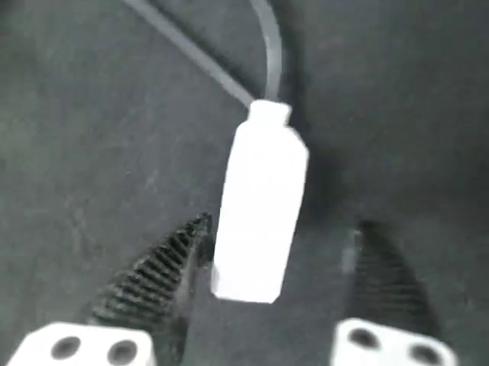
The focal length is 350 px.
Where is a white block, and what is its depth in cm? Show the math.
Location: (260, 207)
Edges: (245, 301), (278, 103)
Apparent size = sqrt((278 - 245)^2 + (301 - 103)^2) = 201 px
Physical size: about 6.1 cm
Distance = focal length * physical size / apparent size = 350 * 6.1 / 201 = 10.6 cm
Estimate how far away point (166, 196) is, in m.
0.126
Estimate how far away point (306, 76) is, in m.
0.108
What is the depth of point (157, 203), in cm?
12.7
